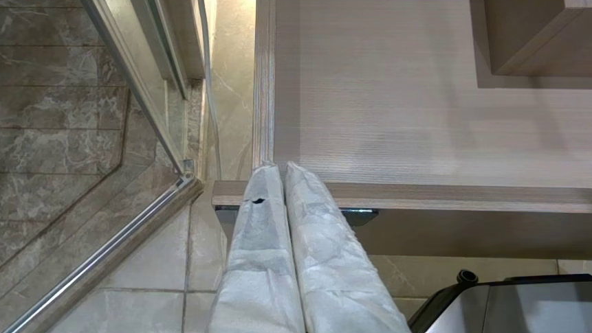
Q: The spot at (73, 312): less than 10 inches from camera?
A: Nope.
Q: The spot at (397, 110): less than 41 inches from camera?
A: Yep.
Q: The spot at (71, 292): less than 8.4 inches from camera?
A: Nope.
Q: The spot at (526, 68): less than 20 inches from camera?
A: Yep.
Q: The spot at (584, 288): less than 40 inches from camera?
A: Yep.
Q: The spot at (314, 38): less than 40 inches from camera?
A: Yep.
